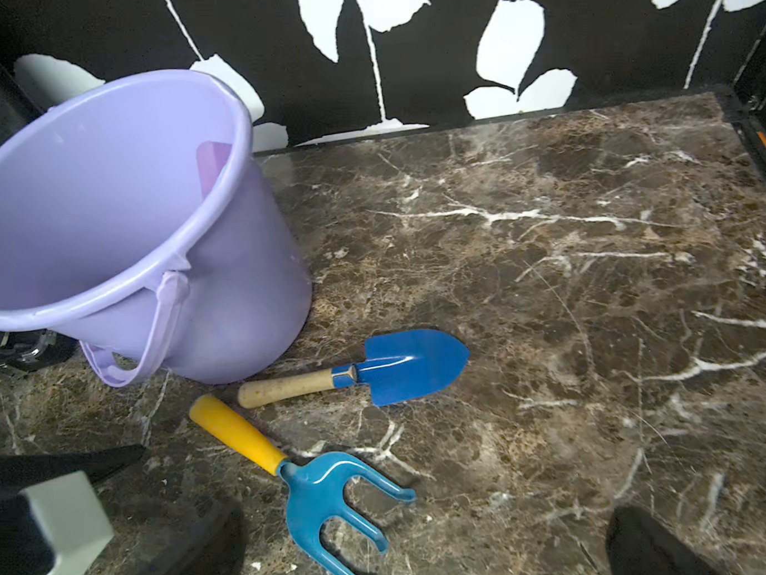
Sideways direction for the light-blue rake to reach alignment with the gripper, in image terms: right.
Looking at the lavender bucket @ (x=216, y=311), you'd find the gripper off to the right in this shot.
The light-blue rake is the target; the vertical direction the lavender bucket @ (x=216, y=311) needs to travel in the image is down.
